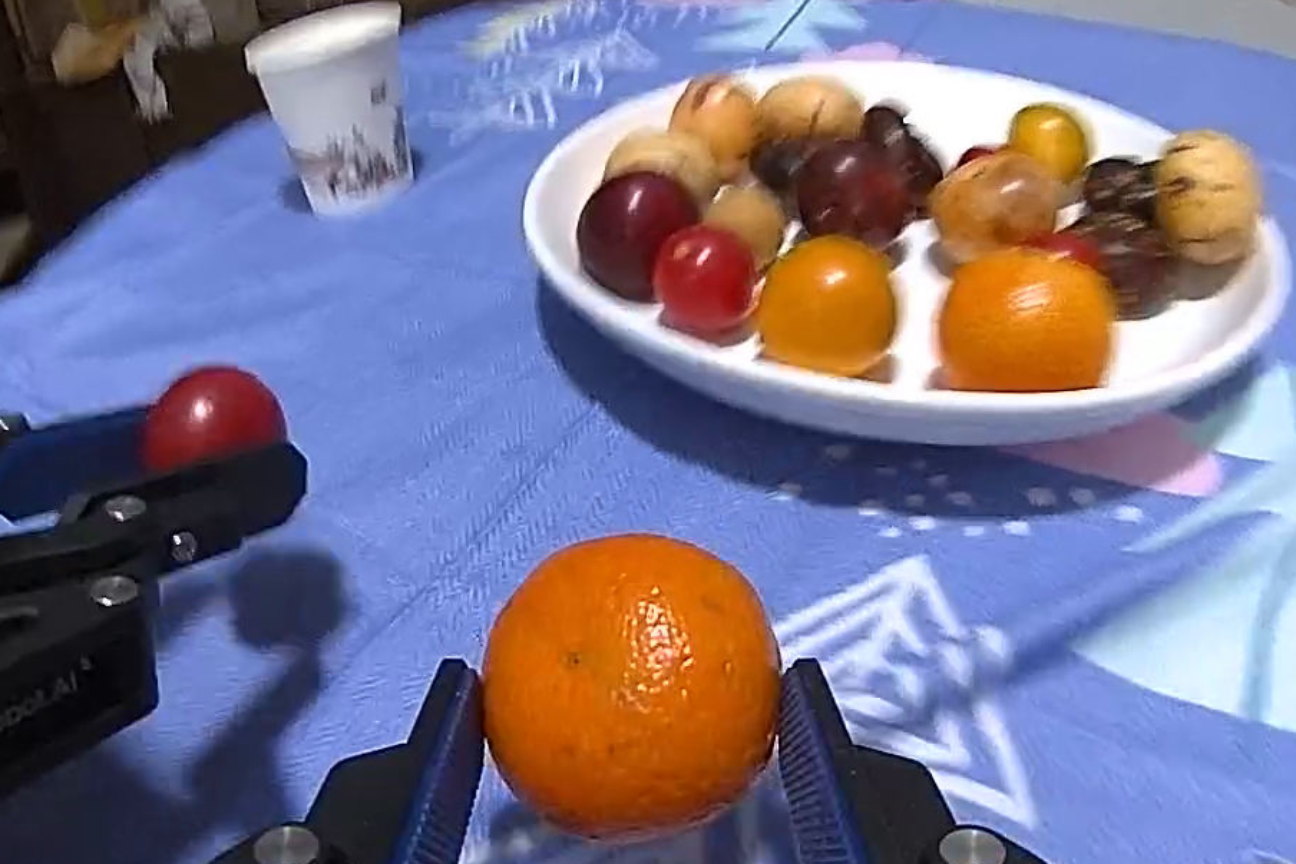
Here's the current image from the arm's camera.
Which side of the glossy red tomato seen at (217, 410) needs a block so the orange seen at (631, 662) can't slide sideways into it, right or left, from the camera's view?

Right.

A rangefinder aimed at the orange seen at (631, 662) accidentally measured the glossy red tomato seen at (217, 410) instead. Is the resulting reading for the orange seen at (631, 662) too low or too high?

Too high.

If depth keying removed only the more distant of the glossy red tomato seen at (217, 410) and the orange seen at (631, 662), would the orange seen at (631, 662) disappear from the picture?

No.

